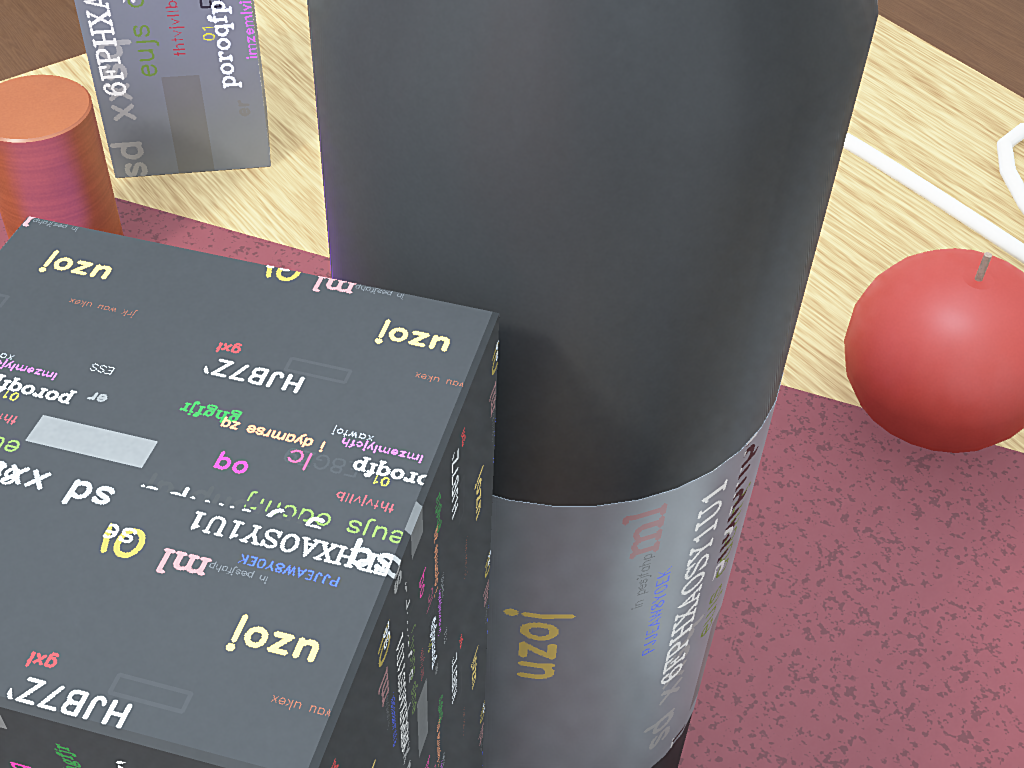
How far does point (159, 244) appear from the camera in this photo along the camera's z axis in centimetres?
19.0

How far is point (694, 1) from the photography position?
166mm

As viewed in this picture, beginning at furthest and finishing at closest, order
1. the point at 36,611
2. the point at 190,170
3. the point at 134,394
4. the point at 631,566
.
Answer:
the point at 190,170
the point at 631,566
the point at 134,394
the point at 36,611

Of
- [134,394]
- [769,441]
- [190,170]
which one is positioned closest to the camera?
[134,394]

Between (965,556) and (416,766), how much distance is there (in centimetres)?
27.1

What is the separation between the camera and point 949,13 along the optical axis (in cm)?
226.7

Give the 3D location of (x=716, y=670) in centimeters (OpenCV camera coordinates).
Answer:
(6.1, 8.5, 38.2)

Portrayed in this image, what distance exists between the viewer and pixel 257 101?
522 mm

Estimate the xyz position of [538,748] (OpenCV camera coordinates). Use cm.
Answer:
(0.6, 8.1, 28.8)

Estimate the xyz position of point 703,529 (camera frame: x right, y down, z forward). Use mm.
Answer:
(37, 28, 246)

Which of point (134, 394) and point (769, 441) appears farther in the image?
point (769, 441)

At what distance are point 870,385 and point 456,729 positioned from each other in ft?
0.783

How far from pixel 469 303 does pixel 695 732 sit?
0.700 ft

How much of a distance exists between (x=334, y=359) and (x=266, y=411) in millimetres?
13

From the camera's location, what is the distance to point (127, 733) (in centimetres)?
13.6

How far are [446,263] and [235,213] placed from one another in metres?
0.351

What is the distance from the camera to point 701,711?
0.373m

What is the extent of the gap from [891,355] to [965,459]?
0.058 m

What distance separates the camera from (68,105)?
451 mm

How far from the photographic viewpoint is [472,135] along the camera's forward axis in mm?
174

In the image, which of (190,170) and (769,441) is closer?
(769,441)

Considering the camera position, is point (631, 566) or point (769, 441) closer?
point (631, 566)

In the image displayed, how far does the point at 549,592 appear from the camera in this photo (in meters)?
0.244
